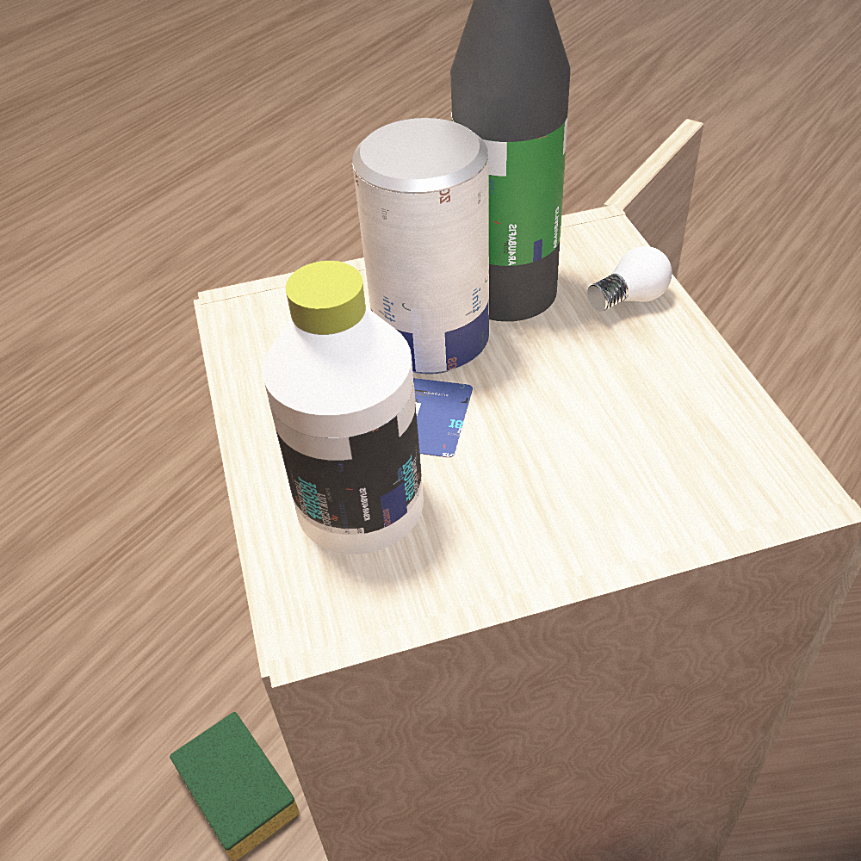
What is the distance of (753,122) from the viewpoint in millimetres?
1676

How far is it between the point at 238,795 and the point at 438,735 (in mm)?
448

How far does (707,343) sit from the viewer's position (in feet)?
1.71

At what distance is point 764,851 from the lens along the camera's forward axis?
0.73 metres

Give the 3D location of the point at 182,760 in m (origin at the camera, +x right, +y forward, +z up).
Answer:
(-0.230, 0.858, -0.305)

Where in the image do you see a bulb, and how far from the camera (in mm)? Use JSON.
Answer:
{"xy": [633, 279], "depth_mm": 527}

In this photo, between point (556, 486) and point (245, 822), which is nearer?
point (556, 486)

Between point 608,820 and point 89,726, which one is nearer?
point 608,820

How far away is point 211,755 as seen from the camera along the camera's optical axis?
860 mm

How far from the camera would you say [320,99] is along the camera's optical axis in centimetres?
182.1

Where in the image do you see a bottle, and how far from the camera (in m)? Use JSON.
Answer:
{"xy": [344, 414], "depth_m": 0.367}

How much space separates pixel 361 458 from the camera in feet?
1.27

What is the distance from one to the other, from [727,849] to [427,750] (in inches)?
14.70

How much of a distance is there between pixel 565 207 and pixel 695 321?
1029mm

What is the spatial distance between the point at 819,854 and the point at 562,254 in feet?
1.74

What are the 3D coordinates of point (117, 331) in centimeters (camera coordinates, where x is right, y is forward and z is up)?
(-45.6, 135.3, 14.4)

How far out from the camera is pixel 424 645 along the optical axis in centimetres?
39.7

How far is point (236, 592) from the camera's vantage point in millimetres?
1026

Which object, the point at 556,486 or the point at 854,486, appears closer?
the point at 556,486
